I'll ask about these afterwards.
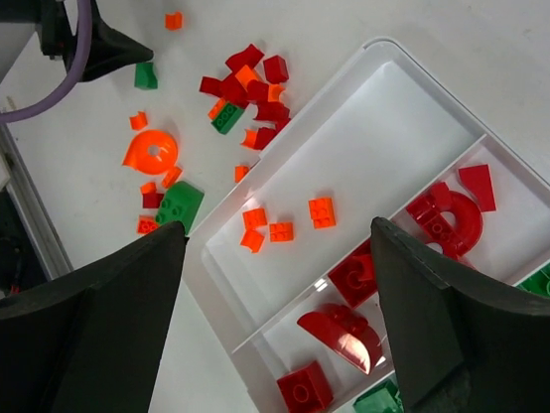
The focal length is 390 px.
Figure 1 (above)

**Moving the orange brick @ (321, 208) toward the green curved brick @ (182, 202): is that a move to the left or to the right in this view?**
left

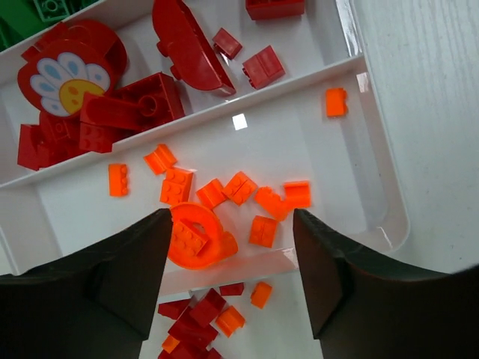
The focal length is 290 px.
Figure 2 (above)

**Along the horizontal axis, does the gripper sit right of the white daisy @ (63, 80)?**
yes

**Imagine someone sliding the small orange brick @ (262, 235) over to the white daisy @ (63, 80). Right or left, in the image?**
left

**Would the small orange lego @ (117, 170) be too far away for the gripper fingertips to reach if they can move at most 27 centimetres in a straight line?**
no

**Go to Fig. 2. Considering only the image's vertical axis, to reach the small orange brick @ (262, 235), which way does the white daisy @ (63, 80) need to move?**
down

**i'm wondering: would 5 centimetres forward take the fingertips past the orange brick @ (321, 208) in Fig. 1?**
no

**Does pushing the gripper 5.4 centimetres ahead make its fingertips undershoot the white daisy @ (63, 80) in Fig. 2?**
yes

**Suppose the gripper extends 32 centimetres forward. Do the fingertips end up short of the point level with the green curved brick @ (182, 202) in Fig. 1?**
no

